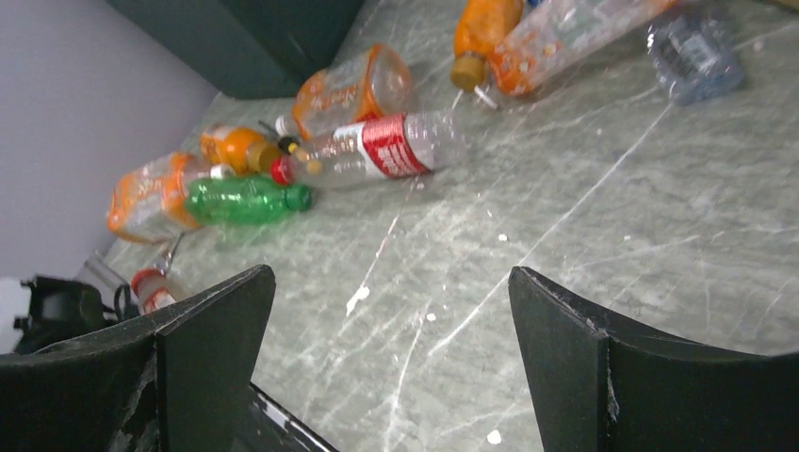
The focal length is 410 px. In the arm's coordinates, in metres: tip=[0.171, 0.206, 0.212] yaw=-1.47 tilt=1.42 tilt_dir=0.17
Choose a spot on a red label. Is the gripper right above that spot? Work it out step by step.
Red label: at (386, 148)
Where the gripper would land: (524, 373)
Gap right in the picture: about -0.088 m
Gap up in the picture: about 0.205 m
Picture right, in the arm's axes = (cos(yaw), sin(yaw)) = (cos(-1.47), sin(-1.47)) = (0.101, -0.995)
Picture up, in the arm's axes = (-sin(yaw), cos(yaw)) = (0.995, 0.101)
Move = gap right * picture right + gap up * picture up = -0.088 * (0.101, -0.995) + 0.205 * (0.995, 0.101) = (0.195, 0.108) m
New position = tip + move = (0.171, 0.206) + (0.195, 0.108) = (0.366, 0.314) m
Length of the move = sqrt(0.195^2 + 0.108^2) = 0.223 m
Lined up (within 0.02 m)? 0.223 >= 0.02, so no
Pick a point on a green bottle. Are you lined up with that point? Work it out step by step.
Green bottle: at (245, 200)
Where the gripper would land: (524, 373)
Gap right in the picture: about -0.286 m
Gap up in the picture: about 0.211 m
Picture right, in the arm's axes = (cos(yaw), sin(yaw)) = (cos(-1.47), sin(-1.47)) = (0.101, -0.995)
Picture up, in the arm's axes = (-sin(yaw), cos(yaw)) = (0.995, 0.101)
Move = gap right * picture right + gap up * picture up = -0.286 * (0.101, -0.995) + 0.211 * (0.995, 0.101) = (0.181, 0.306) m
New position = tip + move = (0.171, 0.206) + (0.181, 0.306) = (0.352, 0.512) m
Length of the move = sqrt(0.181^2 + 0.306^2) = 0.356 m
Lined up (within 0.02 m)? 0.356 >= 0.02, so no
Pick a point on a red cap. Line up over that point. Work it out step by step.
Red cap: at (278, 169)
Where the gripper would land: (524, 373)
Gap right in the picture: about -0.233 m
Gap up in the picture: about 0.232 m
Picture right, in the arm's axes = (cos(yaw), sin(yaw)) = (cos(-1.47), sin(-1.47)) = (0.101, -0.995)
Picture up, in the arm's axes = (-sin(yaw), cos(yaw)) = (0.995, 0.101)
Move = gap right * picture right + gap up * picture up = -0.233 * (0.101, -0.995) + 0.232 * (0.995, 0.101) = (0.207, 0.255) m
New position = tip + move = (0.171, 0.206) + (0.207, 0.255) = (0.378, 0.461) m
Length of the move = sqrt(0.207^2 + 0.255^2) = 0.328 m
Already lined up (within 0.02 m)? 0.328 >= 0.02, so no
